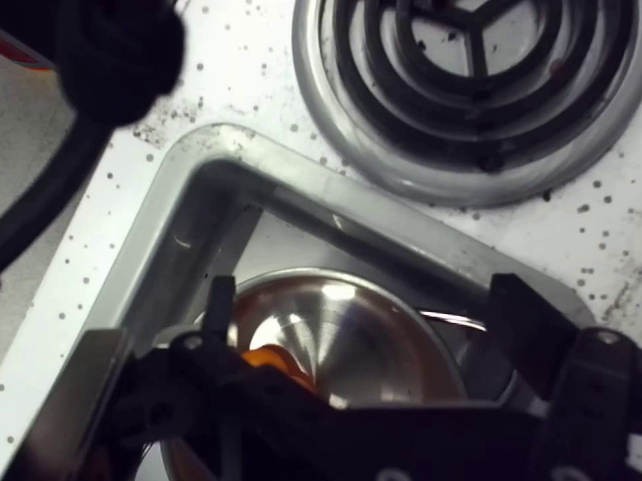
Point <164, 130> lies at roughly 19.6 cm from the camera.
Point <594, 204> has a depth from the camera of 18.9 cm.
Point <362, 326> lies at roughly 19.4 cm from the camera.
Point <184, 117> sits 19.6 cm from the camera.
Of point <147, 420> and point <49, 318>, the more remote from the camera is point <49, 318>.
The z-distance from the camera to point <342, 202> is 19.1 cm.
